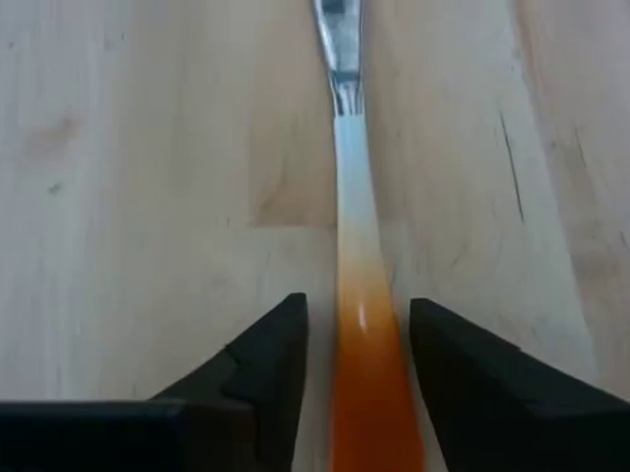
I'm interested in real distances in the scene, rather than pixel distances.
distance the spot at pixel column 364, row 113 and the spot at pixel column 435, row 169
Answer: 0.023 metres.
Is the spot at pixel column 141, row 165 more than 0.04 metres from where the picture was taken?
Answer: Yes.
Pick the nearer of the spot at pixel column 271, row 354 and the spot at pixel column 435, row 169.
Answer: The spot at pixel column 271, row 354.
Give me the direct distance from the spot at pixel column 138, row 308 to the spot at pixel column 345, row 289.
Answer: 0.046 metres.
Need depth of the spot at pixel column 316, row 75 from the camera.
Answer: 0.111 metres.
